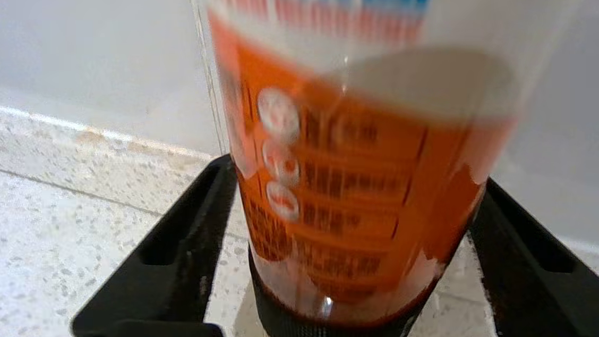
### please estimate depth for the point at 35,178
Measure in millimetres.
247 mm.

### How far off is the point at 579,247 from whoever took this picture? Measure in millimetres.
Close to 158 mm.

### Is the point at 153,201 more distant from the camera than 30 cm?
no

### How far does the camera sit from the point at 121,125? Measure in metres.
Around 0.211 m.

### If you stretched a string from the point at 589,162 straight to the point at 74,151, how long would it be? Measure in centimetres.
About 27.4 cm, straight-line.

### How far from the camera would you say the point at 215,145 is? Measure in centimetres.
Depth: 19.6 cm.

